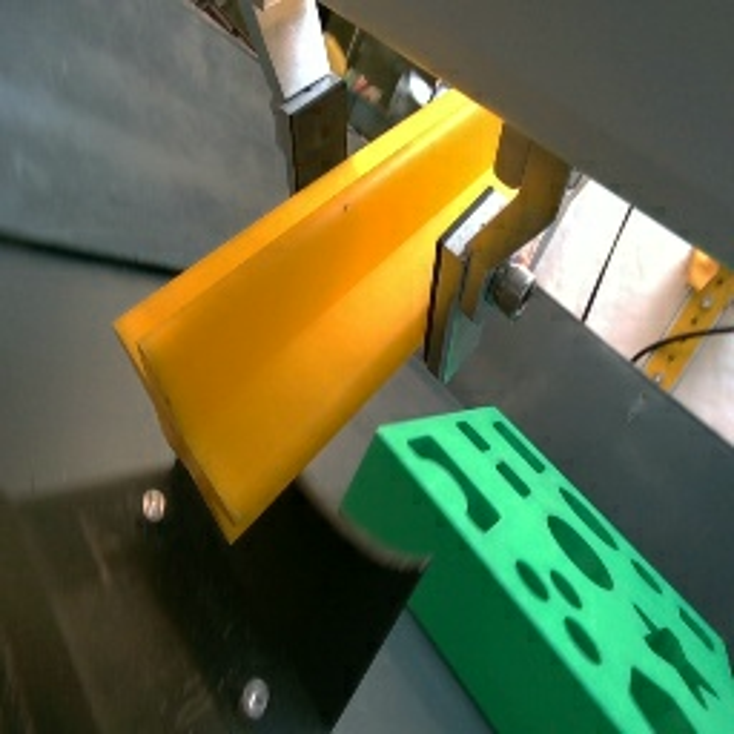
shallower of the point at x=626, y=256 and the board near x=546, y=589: the board near x=546, y=589
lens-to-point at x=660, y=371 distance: 20.9 inches
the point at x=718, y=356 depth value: 21.7 inches
